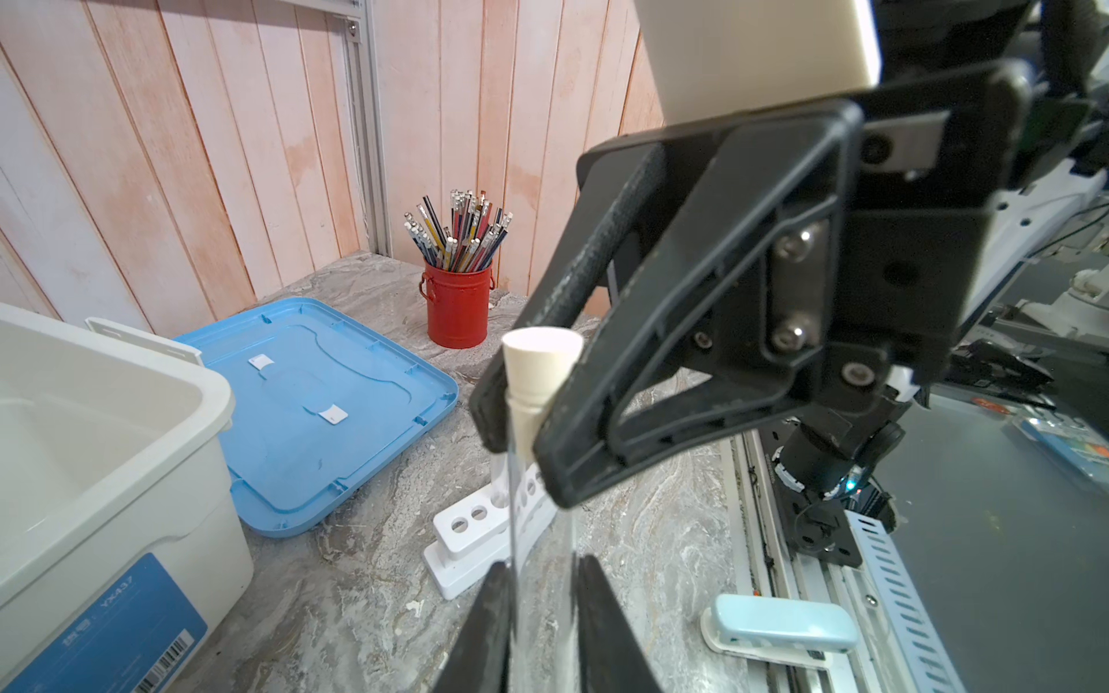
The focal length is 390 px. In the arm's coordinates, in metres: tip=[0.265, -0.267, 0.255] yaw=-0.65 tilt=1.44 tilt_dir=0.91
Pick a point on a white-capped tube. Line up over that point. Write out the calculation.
White-capped tube: pixel (540, 365)
Where the gripper would land: (539, 582)
Gap right in the picture ≈ -0.005 m
Gap up in the picture ≈ 0.009 m
Picture right, in the arm's axes = (cos(yaw), sin(yaw)) = (cos(-0.65), sin(-0.65)) = (0.796, -0.605)
Picture up, in the arm's axes = (-sin(yaw), cos(yaw)) = (0.605, 0.796)
Move = gap right * picture right + gap up * picture up = -0.005 * (0.796, -0.605) + 0.009 * (0.605, 0.796) = (0.001, 0.010) m
Goal = tip + move = (0.265, -0.267) + (0.001, 0.010) = (0.266, -0.257) m
Distance to move = sqrt(0.001^2 + 0.010^2) = 0.010 m
Lined up to begin with (within 0.02 m)? 0.010 < 0.02, so yes
